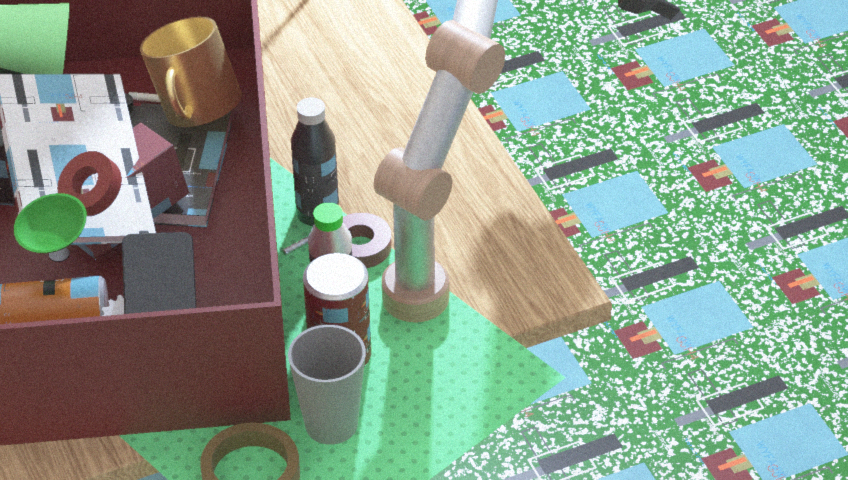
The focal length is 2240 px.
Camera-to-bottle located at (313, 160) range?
About 2.42 metres.
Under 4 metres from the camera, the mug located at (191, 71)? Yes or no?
Yes
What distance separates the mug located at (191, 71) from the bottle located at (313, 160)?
Looks like 0.20 metres.
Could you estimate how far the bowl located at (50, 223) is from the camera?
2.32 metres, roughly.
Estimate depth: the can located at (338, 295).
It's 2.24 metres away.
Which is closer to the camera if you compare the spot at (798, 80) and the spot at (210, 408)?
The nearer one is the spot at (210, 408).
